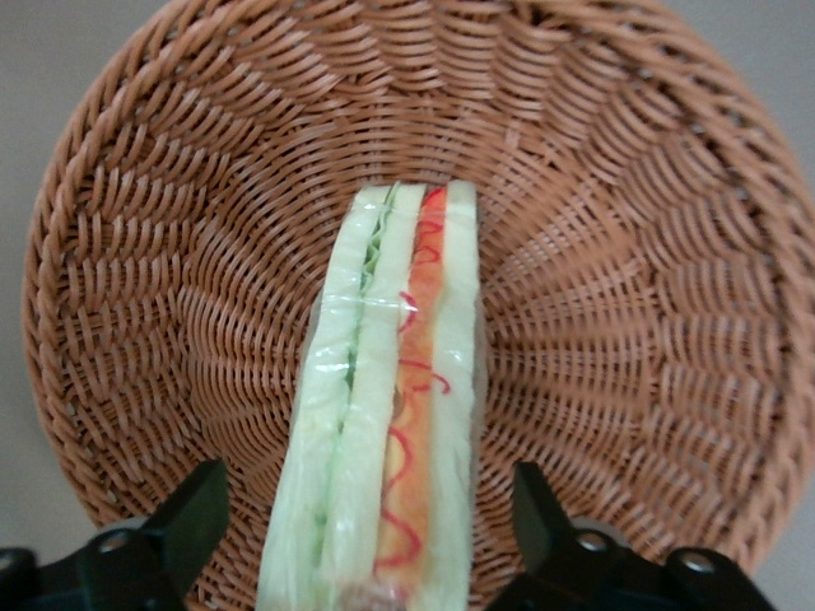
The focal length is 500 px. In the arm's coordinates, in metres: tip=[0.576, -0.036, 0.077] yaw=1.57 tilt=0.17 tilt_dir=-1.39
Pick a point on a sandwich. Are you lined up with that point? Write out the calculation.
Sandwich: at (394, 420)
Where the gripper would land: (374, 470)
Error right in the picture ≈ 0.012 m
Error up in the picture ≈ 0.029 m
Picture right, in the arm's axes = (cos(yaw), sin(yaw)) = (cos(1.57), sin(1.57)) = (0.001, 1.000)
Picture up, in the arm's axes = (-sin(yaw), cos(yaw)) = (-1.000, 0.001)
Move = error right × picture right + error up × picture up = 0.012 × (0.001, 1.000) + 0.029 × (-1.000, 0.001) = (-0.029, 0.012) m
New position = tip + move = (0.576, -0.036) + (-0.029, 0.012) = (0.547, -0.024) m
Length of the move = √((-0.029)² + 0.012²) = 0.031 m
Lined up (within 0.02 m)? 0.031 ≥ 0.02, so no
